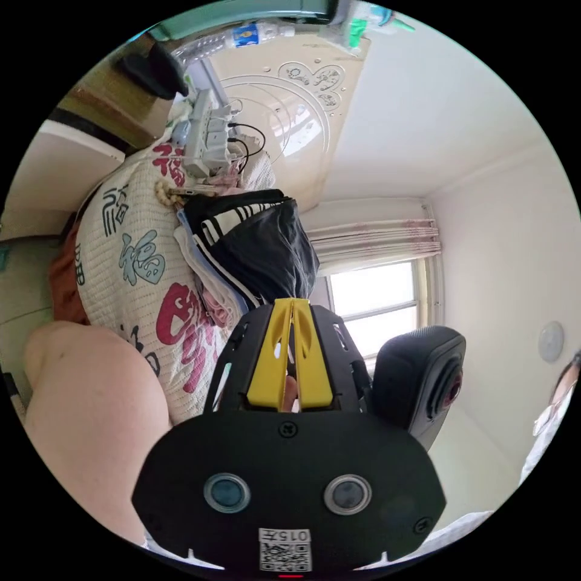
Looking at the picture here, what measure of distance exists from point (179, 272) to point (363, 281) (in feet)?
9.745

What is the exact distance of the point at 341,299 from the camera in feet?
9.626

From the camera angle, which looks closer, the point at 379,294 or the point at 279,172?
the point at 279,172

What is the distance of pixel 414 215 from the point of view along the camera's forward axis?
2391mm

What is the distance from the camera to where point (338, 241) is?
241.6cm

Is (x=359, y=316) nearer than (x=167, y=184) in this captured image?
No

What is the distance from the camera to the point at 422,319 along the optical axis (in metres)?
2.857

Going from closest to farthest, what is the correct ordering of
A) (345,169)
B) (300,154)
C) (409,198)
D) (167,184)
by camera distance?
(167,184) < (300,154) < (345,169) < (409,198)

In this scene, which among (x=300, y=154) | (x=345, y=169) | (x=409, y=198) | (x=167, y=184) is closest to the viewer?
(x=167, y=184)

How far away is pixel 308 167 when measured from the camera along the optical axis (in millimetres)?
1283

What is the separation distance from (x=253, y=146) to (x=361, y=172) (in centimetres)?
172.4

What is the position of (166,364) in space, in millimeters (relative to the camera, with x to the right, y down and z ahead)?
(-245, 131, 258)

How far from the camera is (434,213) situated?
7.397 feet

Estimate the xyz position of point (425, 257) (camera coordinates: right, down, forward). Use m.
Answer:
(2.468, -0.722, 2.542)

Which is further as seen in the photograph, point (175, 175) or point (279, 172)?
point (279, 172)

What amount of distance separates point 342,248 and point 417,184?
1.682 metres

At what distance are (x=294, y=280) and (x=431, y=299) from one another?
11.534ft

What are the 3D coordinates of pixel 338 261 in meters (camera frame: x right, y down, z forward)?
(0.683, -0.517, 2.455)

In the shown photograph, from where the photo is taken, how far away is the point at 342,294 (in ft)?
9.573

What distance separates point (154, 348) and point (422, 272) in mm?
3679

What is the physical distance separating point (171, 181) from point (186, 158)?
0.116 m

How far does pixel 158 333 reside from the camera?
25.3cm

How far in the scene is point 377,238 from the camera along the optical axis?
2.394 metres
